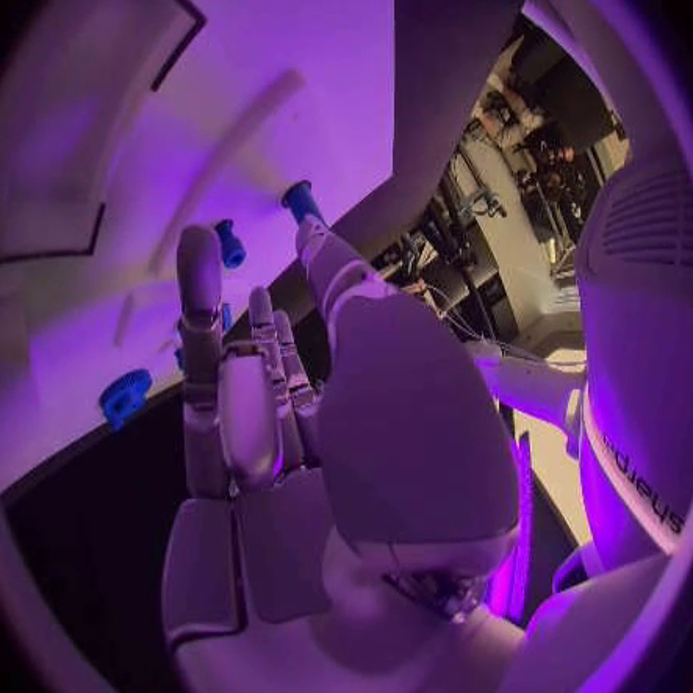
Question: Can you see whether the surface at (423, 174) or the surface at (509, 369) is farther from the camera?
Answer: the surface at (509, 369)

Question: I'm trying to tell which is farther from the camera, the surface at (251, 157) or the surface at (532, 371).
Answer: the surface at (532, 371)

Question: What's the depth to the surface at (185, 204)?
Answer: 0.071 metres

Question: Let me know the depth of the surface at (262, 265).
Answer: 0.183 metres

